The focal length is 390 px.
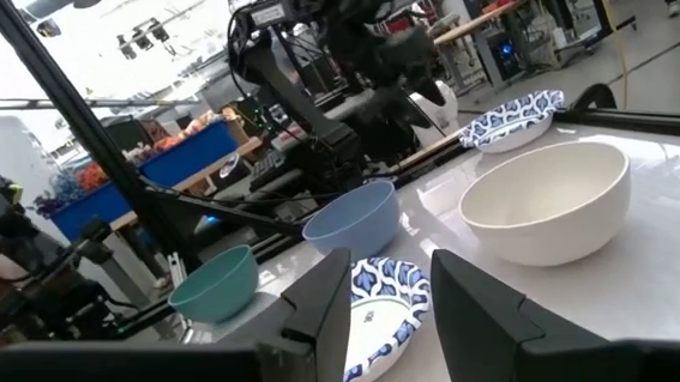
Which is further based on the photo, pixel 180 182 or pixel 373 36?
pixel 180 182

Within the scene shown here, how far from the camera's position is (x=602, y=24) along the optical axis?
378.4 cm

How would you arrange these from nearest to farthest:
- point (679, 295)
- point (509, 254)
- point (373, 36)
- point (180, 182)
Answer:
point (679, 295), point (509, 254), point (373, 36), point (180, 182)

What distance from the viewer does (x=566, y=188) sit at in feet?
1.319

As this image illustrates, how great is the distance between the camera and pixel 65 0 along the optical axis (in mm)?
3789

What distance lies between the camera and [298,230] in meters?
0.822

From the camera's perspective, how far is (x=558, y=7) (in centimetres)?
381.2

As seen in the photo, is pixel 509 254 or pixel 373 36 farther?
pixel 373 36

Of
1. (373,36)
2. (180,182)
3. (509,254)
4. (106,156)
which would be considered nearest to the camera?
(509,254)

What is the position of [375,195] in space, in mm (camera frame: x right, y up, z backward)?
(62, -8, -660)

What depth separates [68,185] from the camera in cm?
241.6

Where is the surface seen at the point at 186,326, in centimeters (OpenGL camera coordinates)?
(-28.7, -25.4, -72.0)

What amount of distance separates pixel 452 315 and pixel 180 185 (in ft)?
7.888

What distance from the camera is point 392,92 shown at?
0.581 meters

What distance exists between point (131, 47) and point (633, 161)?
4600 millimetres

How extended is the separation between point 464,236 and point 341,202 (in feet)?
0.834

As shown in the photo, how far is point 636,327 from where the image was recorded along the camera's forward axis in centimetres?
26.8

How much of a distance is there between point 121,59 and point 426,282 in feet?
15.054

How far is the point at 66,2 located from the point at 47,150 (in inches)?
59.44

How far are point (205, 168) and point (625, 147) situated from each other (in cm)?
214.2

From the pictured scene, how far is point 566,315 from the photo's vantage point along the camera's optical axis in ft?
1.009

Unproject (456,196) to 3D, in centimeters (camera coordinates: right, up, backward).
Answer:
(19.0, -1.0, -62.2)
